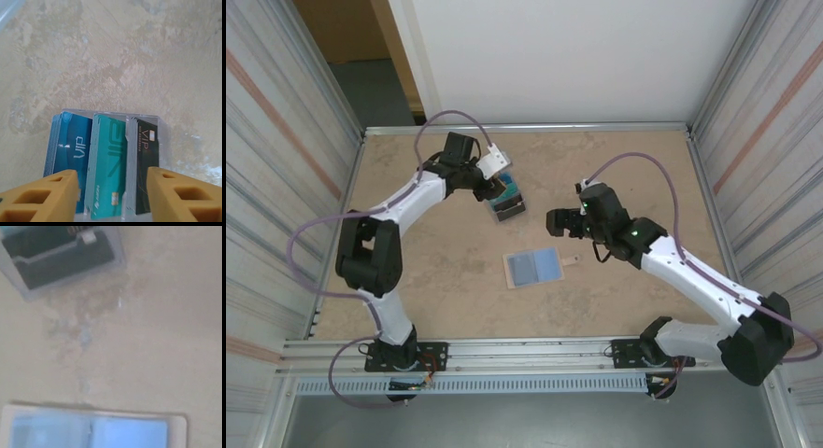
> Where along the depth axis is the spot at pixel (139, 416), counting from the camera in centimetres? Return JSON.
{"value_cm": 28.5}
> Tell me if the spot at pixel (219, 394) is nearer to the camera than 20 cm. Return JSON.
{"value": false}
> Work out how far the spot at pixel (128, 299) is from the camera's viewpoint. I need it in centimetres. Return JSON.
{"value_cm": 31.5}
> What's the z-distance of the spot at pixel (100, 271) from the camera in centimetres? Return JSON.
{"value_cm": 32.9}
> Roughly how far is the spot at pixel (72, 312) from the spot at pixel (219, 394) in the actual scene in centimetres? Return JSON.
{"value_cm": 14.9}
> How much distance lies between the spot at pixel (22, 267) and the spot at pixel (180, 314), point to point in centimetres? Return JSON.
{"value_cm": 14.6}
